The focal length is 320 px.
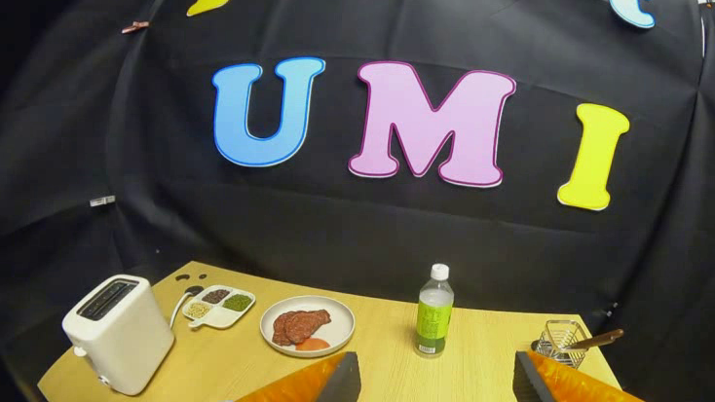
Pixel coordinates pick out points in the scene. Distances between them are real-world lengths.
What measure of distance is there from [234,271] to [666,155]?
1.32 m

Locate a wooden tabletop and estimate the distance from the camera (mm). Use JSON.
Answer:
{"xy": [405, 397], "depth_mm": 434}

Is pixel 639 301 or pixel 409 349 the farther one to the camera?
pixel 639 301

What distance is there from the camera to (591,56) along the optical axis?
0.53 meters

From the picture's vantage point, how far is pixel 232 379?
469mm

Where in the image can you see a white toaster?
[117, 334]

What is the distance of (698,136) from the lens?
1.528ft

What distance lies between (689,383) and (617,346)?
325 mm

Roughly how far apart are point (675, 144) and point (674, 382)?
83.2 cm

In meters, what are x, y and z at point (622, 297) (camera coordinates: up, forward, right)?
(-0.339, 0.702, 0.819)

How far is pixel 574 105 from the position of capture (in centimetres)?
58.2

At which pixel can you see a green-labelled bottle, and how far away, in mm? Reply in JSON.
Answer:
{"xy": [435, 313], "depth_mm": 500}

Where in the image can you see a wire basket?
(562,343)

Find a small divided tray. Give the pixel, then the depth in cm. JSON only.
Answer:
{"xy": [219, 307], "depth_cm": 68.4}

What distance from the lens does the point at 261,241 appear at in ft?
2.90

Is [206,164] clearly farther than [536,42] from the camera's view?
Yes

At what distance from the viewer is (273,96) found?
0.75m

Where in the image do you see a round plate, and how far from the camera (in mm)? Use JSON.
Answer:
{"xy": [308, 324], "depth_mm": 624}

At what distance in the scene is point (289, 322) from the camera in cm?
62.0

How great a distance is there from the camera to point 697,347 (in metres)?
0.39

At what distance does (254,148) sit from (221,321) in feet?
1.59

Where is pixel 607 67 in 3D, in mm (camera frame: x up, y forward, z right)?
(402, 528, 553)
